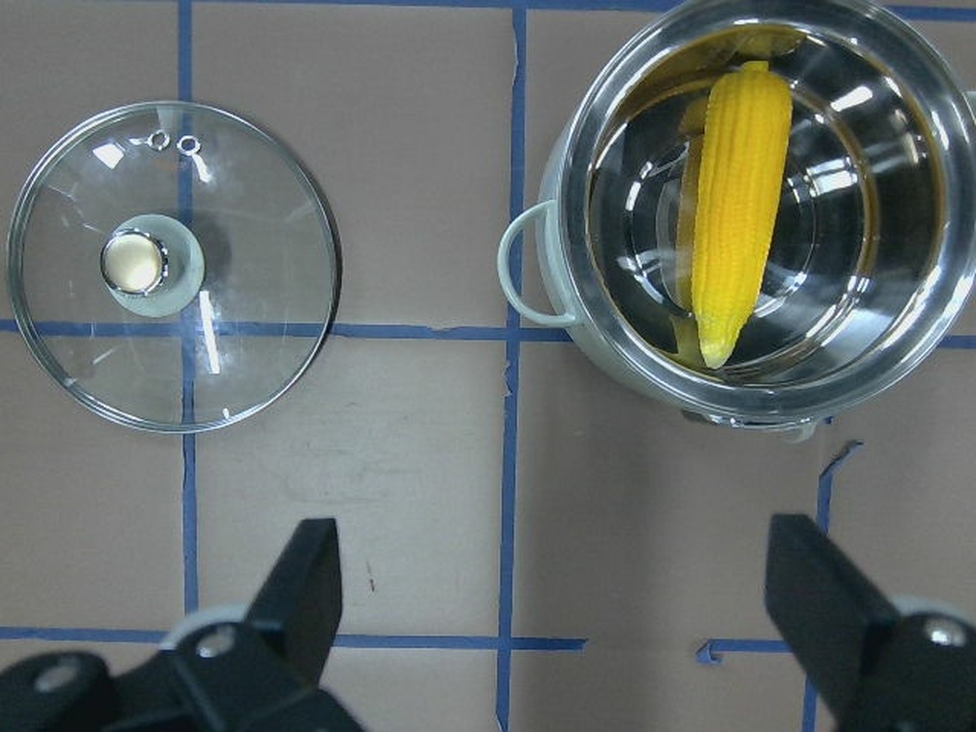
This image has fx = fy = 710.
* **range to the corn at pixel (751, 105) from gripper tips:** 14.0 inches
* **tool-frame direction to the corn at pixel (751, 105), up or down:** up
